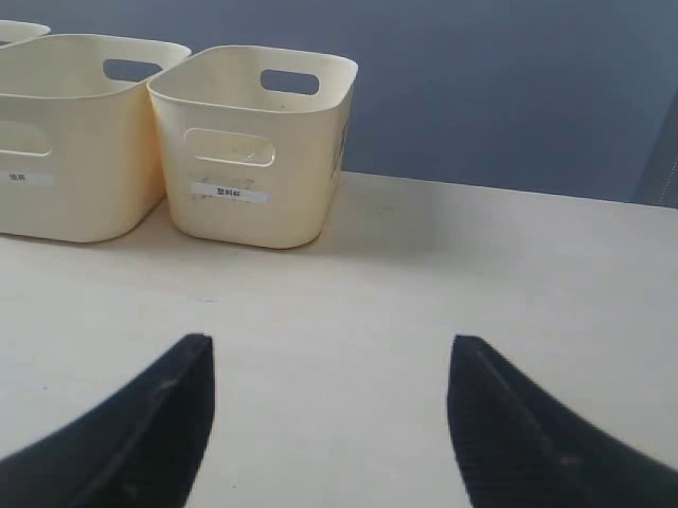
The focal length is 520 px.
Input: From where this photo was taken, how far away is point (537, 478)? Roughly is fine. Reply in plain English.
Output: The camera is 3in from point (537, 478).
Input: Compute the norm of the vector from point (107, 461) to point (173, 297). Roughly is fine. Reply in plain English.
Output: About 15in.
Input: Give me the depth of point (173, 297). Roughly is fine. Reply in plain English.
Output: Roughly 17in.
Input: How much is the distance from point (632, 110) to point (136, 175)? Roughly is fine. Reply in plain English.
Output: Roughly 31in.
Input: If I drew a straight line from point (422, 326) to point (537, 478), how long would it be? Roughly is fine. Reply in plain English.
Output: 14in or so.
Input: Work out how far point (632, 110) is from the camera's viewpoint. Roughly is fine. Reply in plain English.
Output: Roughly 34in.
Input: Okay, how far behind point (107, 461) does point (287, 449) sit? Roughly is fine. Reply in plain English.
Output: By about 10in.
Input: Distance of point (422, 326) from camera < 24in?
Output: yes
